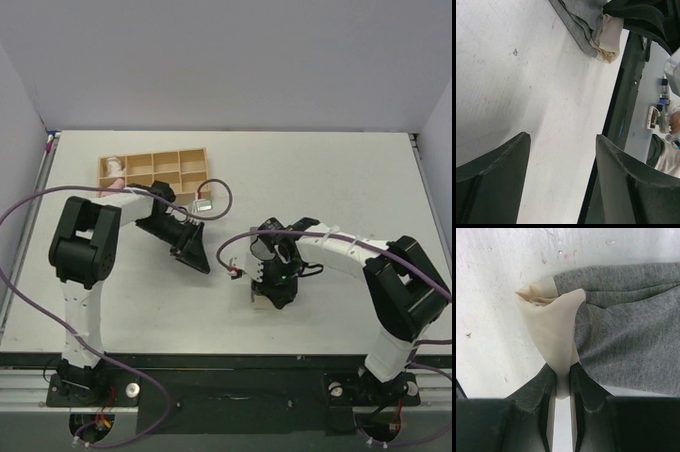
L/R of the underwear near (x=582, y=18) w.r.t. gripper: right
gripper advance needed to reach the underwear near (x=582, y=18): 13 cm
